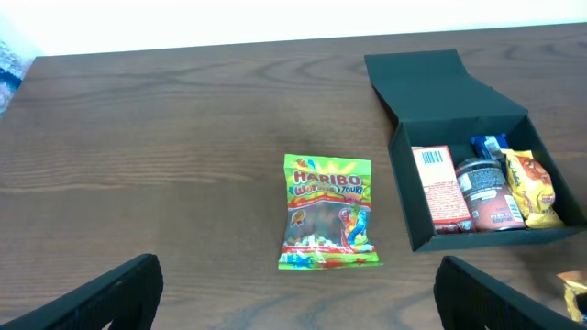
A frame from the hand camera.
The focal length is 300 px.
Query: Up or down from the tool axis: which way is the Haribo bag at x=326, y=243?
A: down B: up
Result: A
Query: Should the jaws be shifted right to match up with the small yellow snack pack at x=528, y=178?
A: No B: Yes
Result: B
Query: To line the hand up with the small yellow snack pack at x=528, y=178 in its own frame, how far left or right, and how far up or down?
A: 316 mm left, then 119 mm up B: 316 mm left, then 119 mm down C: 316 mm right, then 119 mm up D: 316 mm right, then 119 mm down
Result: D
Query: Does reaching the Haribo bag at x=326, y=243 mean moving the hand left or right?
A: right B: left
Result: A
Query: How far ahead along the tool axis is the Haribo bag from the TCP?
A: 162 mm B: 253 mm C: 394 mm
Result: B
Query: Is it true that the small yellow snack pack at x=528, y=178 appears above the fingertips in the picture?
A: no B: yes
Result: B
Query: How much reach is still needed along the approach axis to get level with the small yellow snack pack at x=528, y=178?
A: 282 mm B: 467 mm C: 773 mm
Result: A
